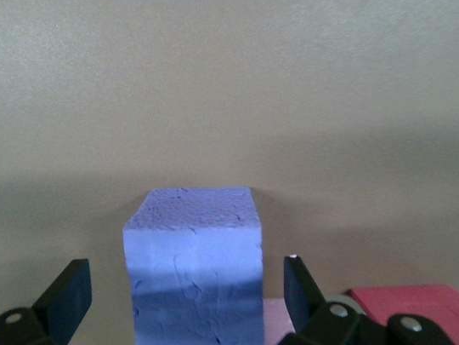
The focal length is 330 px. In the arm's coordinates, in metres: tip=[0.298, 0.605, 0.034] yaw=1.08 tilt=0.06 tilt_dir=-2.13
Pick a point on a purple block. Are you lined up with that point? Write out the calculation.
Purple block: at (192, 240)
Where the gripper would land: (188, 261)
Offset right in the picture ≈ 0.005 m
Offset up in the picture ≈ 0.021 m
Picture right, in the arm's axes = (cos(yaw), sin(yaw)) = (cos(1.08), sin(1.08)) = (0.471, 0.882)
Picture up, in the arm's axes = (-sin(yaw), cos(yaw)) = (-0.882, 0.471)
Move = offset right · picture right + offset up · picture up = 0.005 · (0.471, 0.882) + 0.021 · (-0.882, 0.471) = (-0.016, 0.014) m
Target = tip + move = (0.298, 0.605) + (-0.016, 0.014) = (0.282, 0.619) m
Distance to move = √((-0.016)² + 0.014²) = 0.021 m
Lined up (within 0.02 m)? 0.021 ≥ 0.02, so no
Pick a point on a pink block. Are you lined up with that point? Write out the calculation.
Pink block: at (439, 302)
Where the gripper would land: (188, 261)
Offset right in the picture ≈ 0.138 m
Offset up in the picture ≈ -0.033 m
Picture right, in the arm's axes = (cos(yaw), sin(yaw)) = (cos(1.08), sin(1.08)) = (0.471, 0.882)
Picture up, in the arm's axes = (-sin(yaw), cos(yaw)) = (-0.882, 0.471)
Move = offset right · picture right + offset up · picture up = 0.138 · (0.471, 0.882) + (-0.033) · (-0.882, 0.471) = (0.094, 0.106) m
Target = tip + move = (0.298, 0.605) + (0.094, 0.106) = (0.392, 0.711) m
Distance to move = √(0.094² + 0.106²) = 0.142 m
Lined up (within 0.02 m)? 0.142 ≥ 0.02, so no
